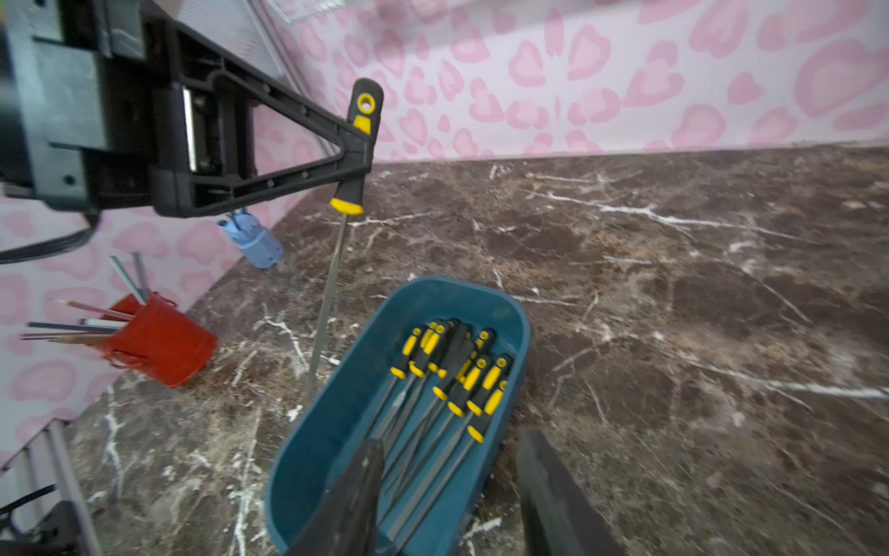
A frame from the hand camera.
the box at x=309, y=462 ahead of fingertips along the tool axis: 121 millimetres
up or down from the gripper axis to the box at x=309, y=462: down
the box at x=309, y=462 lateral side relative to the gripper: left
